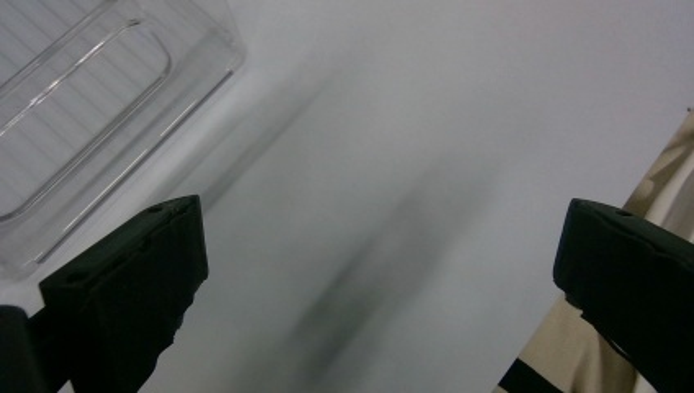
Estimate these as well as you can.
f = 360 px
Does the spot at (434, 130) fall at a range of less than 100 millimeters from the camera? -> No.
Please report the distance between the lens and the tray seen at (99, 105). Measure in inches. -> 6.8 inches.
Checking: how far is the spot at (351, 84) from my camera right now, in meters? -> 0.182 meters.
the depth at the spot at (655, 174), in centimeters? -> 19.3 centimeters.
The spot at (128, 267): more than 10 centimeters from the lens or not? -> No.
